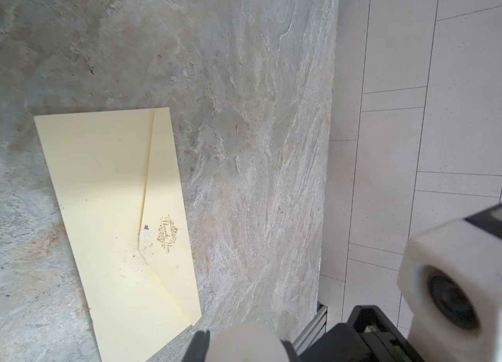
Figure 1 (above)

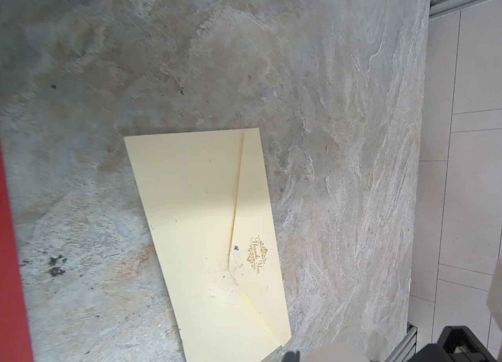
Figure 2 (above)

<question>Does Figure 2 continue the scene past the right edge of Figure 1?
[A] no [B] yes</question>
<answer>[A] no</answer>
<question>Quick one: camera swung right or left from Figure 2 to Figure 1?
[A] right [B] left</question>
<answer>[A] right</answer>
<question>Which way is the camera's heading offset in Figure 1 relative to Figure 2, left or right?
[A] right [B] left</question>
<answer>[A] right</answer>
